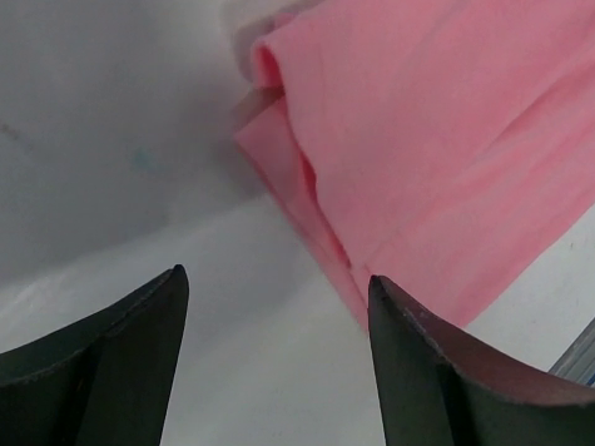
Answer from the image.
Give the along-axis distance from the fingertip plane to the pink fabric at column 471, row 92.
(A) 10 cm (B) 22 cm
(A)
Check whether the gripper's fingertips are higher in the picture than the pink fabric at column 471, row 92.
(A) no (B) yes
(A)
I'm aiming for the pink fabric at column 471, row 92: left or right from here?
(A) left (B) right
(B)
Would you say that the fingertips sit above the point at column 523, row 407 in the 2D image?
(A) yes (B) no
(A)
